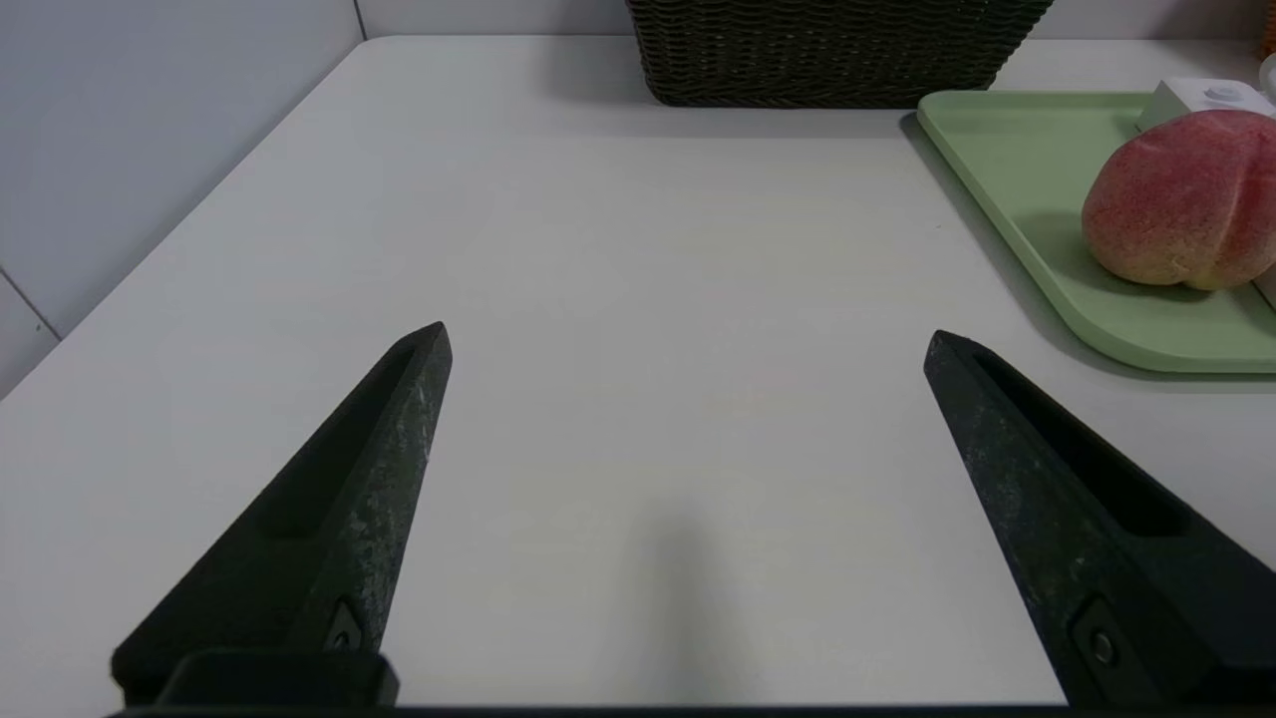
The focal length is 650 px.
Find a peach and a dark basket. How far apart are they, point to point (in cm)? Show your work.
Peach: pixel (1180, 202), depth: about 25.1 cm
Dark basket: pixel (738, 53), depth: about 40.4 cm
Offset in the image plane: about 20.0 cm
Depth offset = 40.4 - 25.1 = 15.3 cm
Distance = sqrt(offset in the image plane^2 + depth offset^2) = sqrt(20.0^2 + 15.3^2) = 25.2 cm
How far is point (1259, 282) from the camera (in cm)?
28.0
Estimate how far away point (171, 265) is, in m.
0.307
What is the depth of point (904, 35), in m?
0.393
